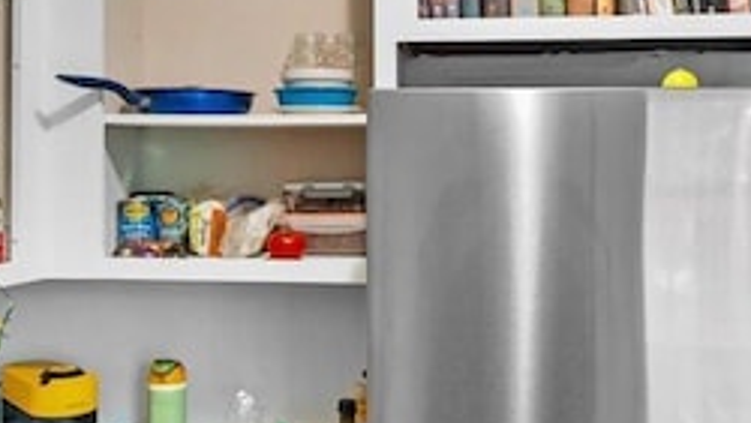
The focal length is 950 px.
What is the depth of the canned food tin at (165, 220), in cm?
185.1
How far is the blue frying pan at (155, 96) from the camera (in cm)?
179.4
